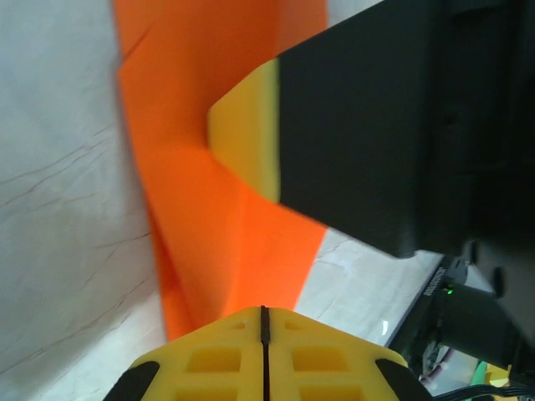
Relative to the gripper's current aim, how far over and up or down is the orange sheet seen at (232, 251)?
left by 0.012 metres, then up by 0.000 metres
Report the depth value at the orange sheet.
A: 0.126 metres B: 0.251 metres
A
